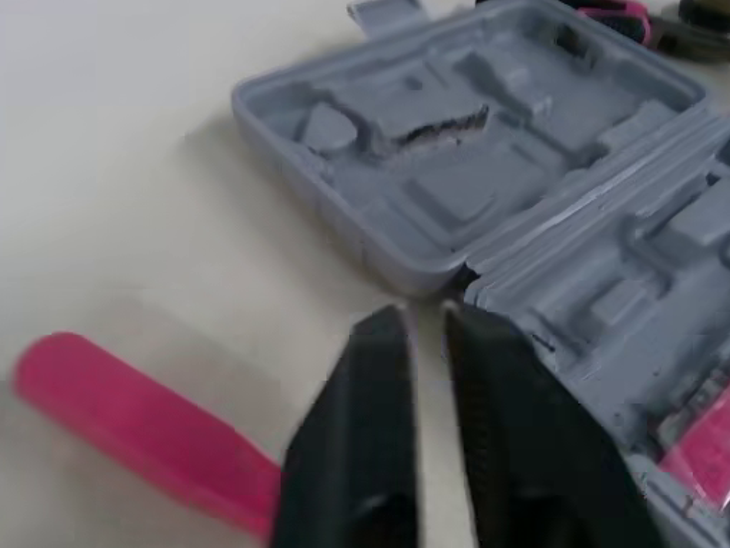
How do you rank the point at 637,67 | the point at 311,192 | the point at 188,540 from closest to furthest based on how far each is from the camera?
the point at 188,540 → the point at 311,192 → the point at 637,67

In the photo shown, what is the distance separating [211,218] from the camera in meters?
0.196

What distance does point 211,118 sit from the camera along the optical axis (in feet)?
0.758

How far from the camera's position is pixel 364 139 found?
22.6 cm

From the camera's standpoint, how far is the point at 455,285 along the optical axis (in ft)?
0.597

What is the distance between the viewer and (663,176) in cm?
22.1

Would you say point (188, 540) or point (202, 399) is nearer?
point (188, 540)

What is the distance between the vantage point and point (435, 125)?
236 mm

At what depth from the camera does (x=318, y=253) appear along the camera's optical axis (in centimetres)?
19.0

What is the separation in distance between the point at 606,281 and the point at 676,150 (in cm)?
8.8

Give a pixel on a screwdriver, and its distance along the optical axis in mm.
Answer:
(129, 422), 134 mm

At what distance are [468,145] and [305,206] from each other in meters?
0.076

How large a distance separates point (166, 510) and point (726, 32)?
384 mm

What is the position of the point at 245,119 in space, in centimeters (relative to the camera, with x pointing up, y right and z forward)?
(5.9, -4.6, 21.6)

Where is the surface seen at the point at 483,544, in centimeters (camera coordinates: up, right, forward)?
(-3.4, 1.5, 7.0)

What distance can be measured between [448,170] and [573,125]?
68 millimetres

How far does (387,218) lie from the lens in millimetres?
199

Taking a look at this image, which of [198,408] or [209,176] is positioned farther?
[209,176]
